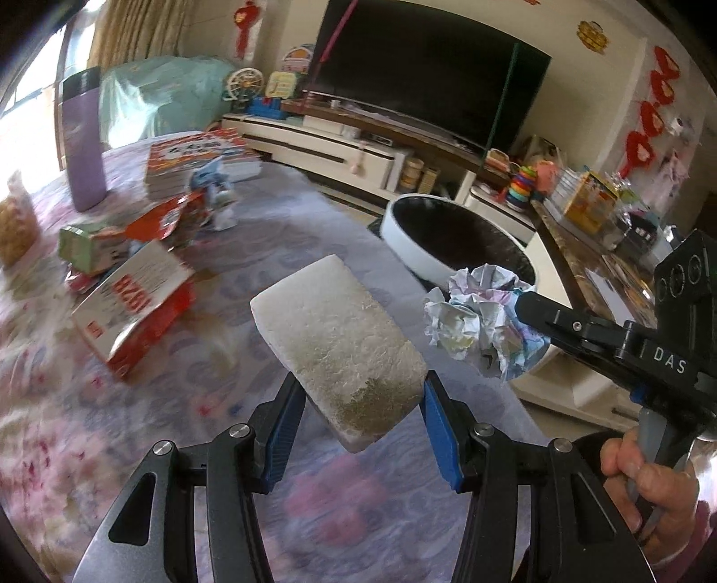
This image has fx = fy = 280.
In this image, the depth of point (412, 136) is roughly 111.3 centimetres.
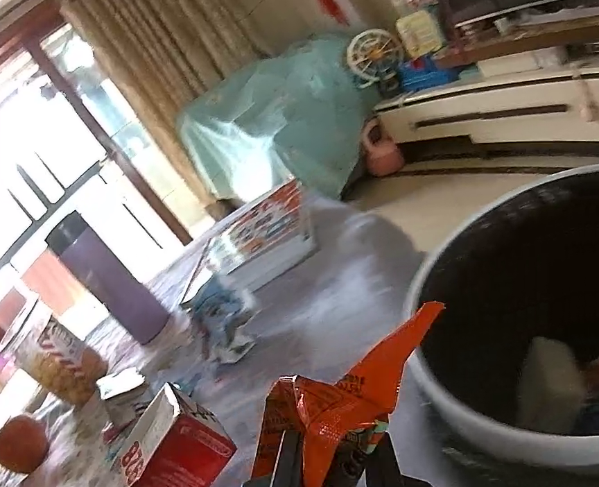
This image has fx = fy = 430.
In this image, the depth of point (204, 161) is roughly 228.4 centimetres.
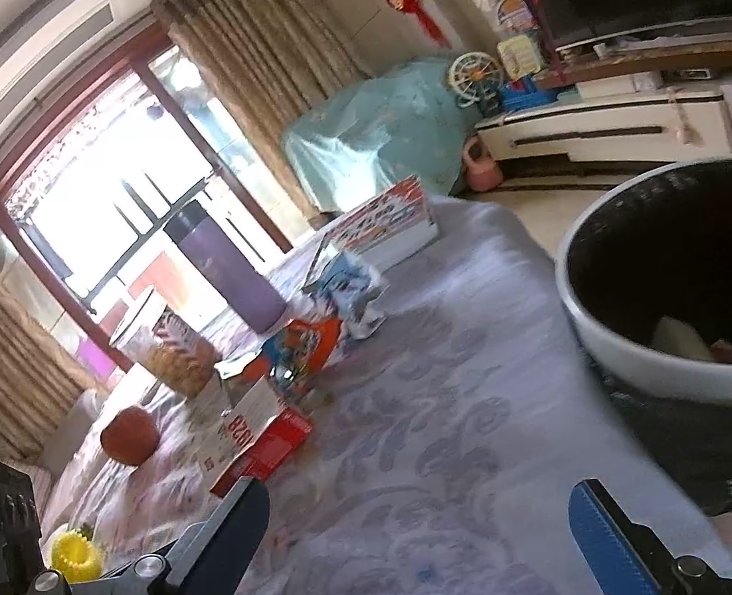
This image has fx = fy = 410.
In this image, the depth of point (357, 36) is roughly 225.7 centimetres.
